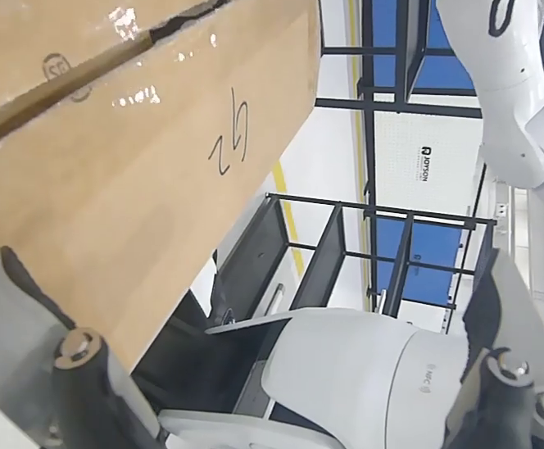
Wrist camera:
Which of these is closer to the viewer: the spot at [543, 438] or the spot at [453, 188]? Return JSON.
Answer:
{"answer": "spot at [543, 438]"}
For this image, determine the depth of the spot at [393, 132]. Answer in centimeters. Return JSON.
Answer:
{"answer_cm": 332}
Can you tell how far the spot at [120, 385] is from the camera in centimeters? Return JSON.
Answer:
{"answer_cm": 8}
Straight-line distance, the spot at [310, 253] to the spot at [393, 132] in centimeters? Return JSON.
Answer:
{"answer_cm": 150}
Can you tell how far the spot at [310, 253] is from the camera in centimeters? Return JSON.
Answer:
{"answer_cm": 250}
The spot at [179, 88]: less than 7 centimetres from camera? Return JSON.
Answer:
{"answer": false}
